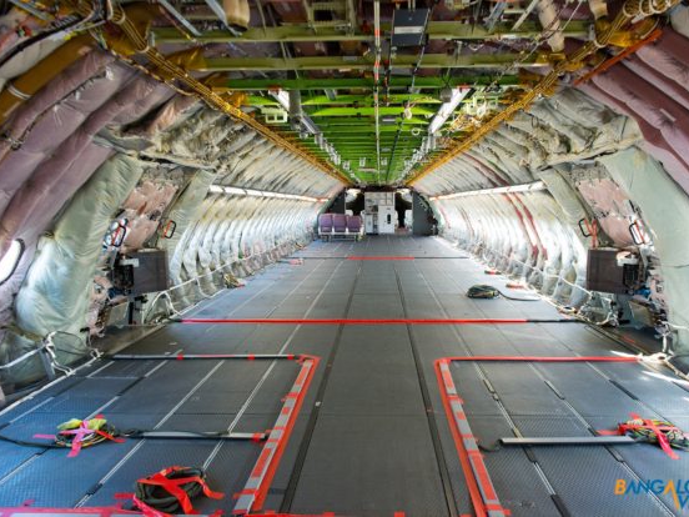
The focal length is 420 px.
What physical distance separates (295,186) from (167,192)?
1249cm

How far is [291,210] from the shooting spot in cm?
2636

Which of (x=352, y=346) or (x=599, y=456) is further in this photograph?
(x=352, y=346)

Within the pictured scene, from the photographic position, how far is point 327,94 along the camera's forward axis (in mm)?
8138

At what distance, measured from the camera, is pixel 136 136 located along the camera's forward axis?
6955mm

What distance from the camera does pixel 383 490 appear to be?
4213 millimetres

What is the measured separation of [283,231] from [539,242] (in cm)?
1603

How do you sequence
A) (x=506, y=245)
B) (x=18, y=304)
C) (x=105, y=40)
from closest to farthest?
(x=105, y=40) → (x=18, y=304) → (x=506, y=245)

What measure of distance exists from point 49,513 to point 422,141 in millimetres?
13249

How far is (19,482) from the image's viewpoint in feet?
14.8

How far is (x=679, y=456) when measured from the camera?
4.67 meters

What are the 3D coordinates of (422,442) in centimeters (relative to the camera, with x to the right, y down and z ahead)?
(93, 219, 501)

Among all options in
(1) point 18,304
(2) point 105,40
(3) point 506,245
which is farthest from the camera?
(3) point 506,245

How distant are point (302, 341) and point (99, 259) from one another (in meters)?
4.18

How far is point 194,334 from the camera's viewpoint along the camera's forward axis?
31.6ft

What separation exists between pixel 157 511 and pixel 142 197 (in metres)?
6.82

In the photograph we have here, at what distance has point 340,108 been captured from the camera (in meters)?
9.61

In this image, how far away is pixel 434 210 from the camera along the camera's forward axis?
3887cm

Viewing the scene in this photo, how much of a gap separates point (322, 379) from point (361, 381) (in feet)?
2.10

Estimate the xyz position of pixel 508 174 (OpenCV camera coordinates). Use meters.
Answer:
(5.38, -2.75, 13.65)

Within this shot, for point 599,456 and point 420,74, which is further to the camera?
point 420,74

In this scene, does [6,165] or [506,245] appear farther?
[506,245]

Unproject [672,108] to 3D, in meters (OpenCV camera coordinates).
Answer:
(4.06, -1.86, 5.09)
